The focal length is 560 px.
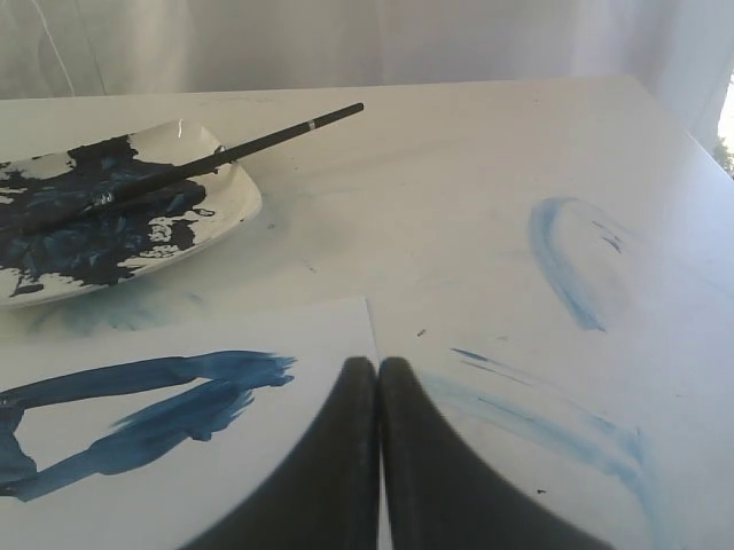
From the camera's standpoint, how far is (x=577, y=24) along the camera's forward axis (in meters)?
0.737

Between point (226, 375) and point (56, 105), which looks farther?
point (56, 105)

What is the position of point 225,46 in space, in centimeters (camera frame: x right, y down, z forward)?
(-19.3, -28.0, 78.0)

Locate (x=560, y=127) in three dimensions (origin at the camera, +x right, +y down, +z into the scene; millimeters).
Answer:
(203, -128, 593)

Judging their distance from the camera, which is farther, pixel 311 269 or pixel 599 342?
pixel 311 269

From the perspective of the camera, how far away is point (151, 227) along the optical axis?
470mm

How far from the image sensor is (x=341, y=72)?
79.4cm

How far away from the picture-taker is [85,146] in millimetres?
579

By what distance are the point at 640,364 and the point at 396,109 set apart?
1.401 feet

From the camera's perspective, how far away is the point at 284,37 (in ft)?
2.531

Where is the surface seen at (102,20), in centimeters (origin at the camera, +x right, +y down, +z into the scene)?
(-35.6, -31.2, 77.3)

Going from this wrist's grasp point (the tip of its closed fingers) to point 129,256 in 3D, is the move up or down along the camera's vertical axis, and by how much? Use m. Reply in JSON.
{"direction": "up", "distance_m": 0.029}

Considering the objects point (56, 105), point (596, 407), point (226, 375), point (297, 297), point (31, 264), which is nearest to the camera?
point (596, 407)

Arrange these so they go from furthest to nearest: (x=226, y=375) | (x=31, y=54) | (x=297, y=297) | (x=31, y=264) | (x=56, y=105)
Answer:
(x=31, y=54), (x=56, y=105), (x=31, y=264), (x=297, y=297), (x=226, y=375)

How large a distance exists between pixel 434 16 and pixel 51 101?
51.4 cm

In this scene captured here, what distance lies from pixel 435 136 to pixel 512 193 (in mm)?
137

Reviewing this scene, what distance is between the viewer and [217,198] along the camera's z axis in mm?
502

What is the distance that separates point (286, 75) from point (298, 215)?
389 millimetres

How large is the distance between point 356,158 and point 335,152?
0.085 feet

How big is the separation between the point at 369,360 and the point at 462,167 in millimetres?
258

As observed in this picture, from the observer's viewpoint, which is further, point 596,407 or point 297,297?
point 297,297

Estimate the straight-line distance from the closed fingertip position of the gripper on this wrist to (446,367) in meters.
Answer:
0.220

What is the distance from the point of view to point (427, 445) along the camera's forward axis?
0.082 meters

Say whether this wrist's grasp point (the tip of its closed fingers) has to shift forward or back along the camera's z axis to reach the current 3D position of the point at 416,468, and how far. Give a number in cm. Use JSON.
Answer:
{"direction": "back", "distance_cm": 4.4}

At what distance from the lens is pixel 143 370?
1.131 ft

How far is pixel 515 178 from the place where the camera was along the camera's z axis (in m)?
0.512

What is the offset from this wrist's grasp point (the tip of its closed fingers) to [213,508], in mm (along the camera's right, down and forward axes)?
(-73, 89, 150)
